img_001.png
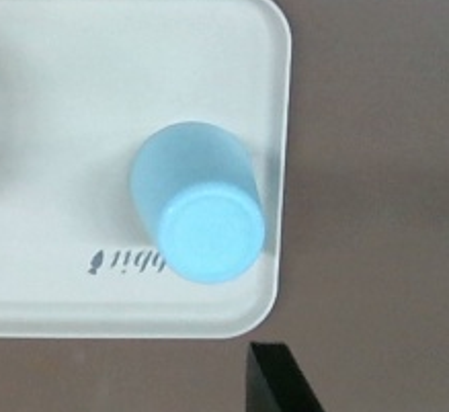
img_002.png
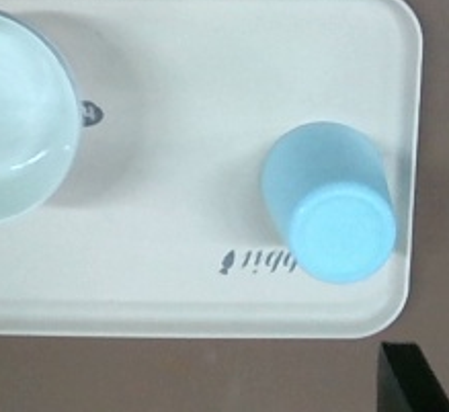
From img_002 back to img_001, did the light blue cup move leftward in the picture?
Yes.
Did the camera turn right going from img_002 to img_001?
Yes.
